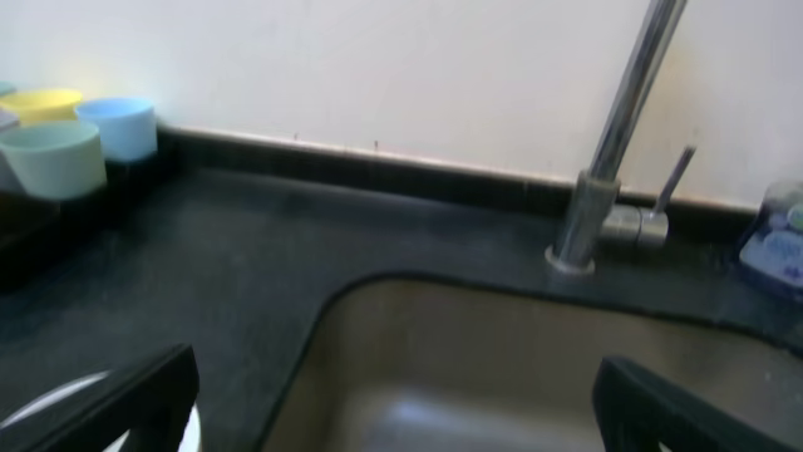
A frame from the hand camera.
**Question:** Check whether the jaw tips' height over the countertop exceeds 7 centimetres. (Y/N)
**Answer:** Y

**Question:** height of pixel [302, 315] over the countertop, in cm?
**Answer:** 0 centimetres

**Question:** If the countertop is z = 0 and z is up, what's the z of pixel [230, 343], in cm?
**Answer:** 0 centimetres

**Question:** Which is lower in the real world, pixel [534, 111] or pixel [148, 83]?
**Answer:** pixel [148, 83]

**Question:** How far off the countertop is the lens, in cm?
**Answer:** 24 centimetres

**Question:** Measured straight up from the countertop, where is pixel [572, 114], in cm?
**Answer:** 12 centimetres

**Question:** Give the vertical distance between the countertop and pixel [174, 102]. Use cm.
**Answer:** 8 centimetres

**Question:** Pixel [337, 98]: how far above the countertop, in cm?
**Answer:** 11 centimetres

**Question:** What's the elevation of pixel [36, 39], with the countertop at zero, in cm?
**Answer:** 13 centimetres

